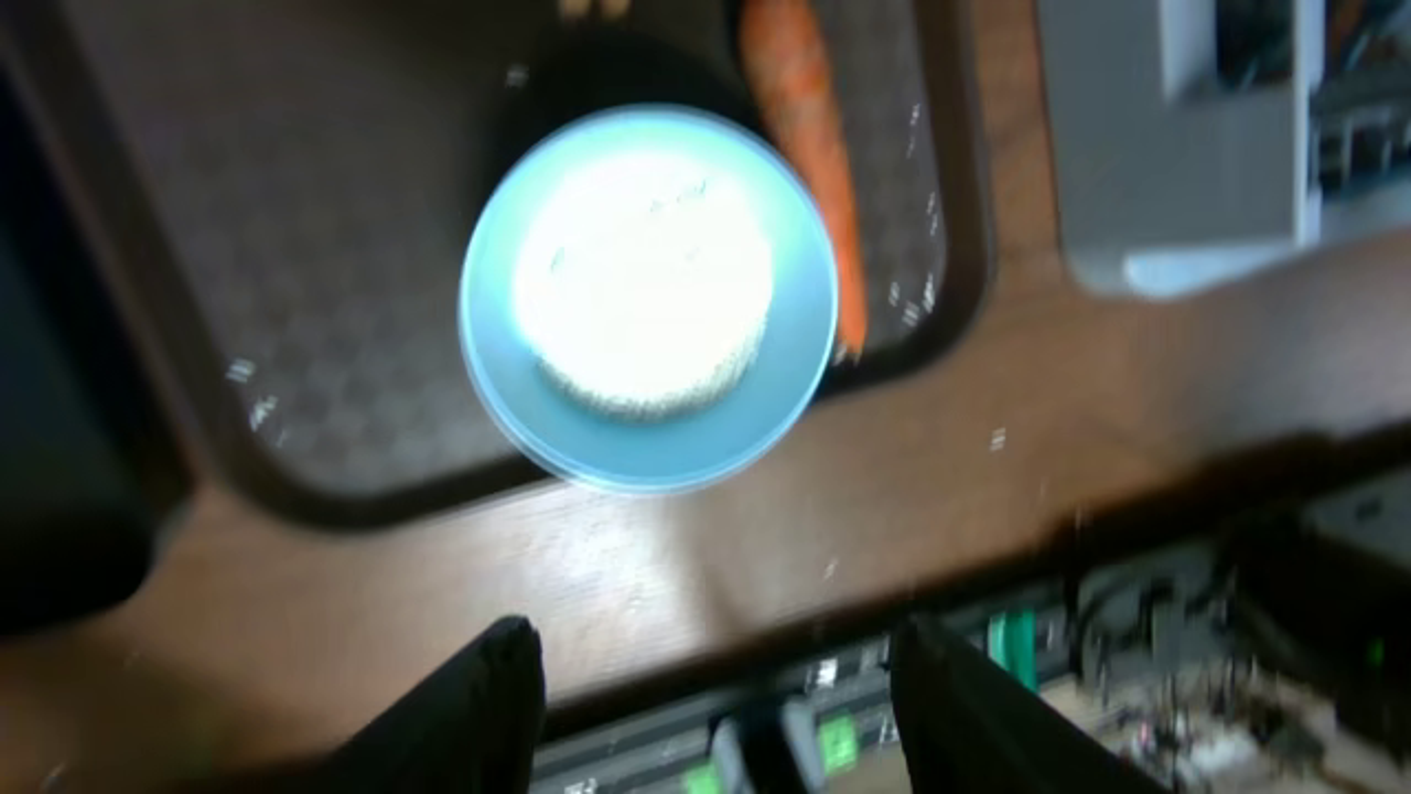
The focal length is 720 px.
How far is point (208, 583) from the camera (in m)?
0.269
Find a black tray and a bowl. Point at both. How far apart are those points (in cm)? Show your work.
Black tray: pixel (287, 135), depth ≈ 23.4 cm
Bowl: pixel (669, 455), depth ≈ 25.6 cm
Gap across the image ≈ 16.4 cm
Depth gap = 25.6 − 23.4 = 2.2 cm
Straight-line distance = √(gap across the image² + depth gap²) = √(16.4² + 2.2²) = 16.5 cm
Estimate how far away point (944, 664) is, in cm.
7.7
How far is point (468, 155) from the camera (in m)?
0.246
